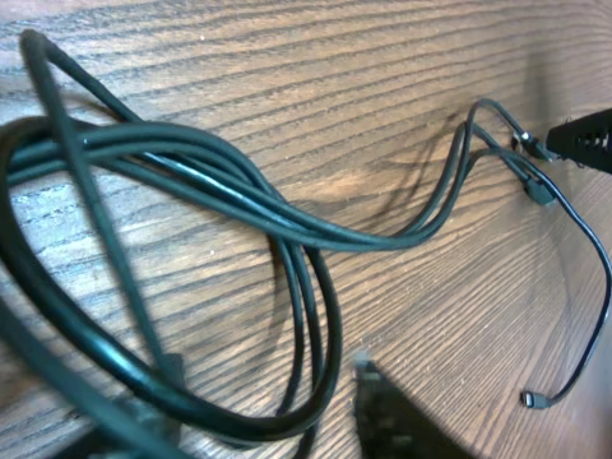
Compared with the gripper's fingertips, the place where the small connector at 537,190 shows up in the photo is higher.
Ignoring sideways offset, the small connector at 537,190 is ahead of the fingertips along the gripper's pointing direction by 22.6 cm.
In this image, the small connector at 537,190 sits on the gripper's right.
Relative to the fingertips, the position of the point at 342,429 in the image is lower.
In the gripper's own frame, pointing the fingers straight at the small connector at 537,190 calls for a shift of 20.0 cm to the right and 3.9 cm down.
